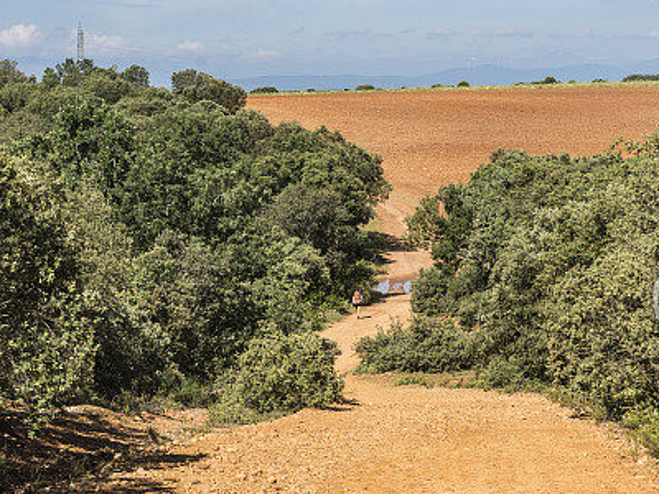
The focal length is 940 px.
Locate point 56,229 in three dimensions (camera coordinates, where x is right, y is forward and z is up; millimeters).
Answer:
(-3873, 13499, 237)

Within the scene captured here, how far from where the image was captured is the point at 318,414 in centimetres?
1742

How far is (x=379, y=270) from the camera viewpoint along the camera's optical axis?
53378 mm

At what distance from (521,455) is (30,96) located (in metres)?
59.5

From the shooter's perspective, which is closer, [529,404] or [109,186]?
[529,404]

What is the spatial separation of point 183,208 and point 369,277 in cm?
2132

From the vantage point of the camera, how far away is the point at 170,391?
22835mm

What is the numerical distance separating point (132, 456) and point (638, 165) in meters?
10.3

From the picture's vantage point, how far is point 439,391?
81.8 feet

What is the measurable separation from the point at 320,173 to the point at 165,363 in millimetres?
27202

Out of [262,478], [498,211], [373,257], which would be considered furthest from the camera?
[373,257]

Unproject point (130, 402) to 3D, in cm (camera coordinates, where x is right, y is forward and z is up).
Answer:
(-419, 1980, -330)

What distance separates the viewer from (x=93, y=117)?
3143cm

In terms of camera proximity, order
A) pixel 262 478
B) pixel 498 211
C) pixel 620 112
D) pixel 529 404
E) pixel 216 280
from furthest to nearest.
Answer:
1. pixel 620 112
2. pixel 498 211
3. pixel 216 280
4. pixel 529 404
5. pixel 262 478

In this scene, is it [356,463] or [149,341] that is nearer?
[356,463]

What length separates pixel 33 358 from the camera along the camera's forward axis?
11.4 metres

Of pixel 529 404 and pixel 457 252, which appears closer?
pixel 529 404

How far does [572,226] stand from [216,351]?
11051 millimetres

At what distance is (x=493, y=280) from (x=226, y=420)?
12.3m

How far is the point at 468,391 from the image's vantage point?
24.5 m

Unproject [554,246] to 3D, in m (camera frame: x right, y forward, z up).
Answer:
(5.37, 22.25, 0.02)

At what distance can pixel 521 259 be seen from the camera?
2338 centimetres

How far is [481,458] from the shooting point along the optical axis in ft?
44.4
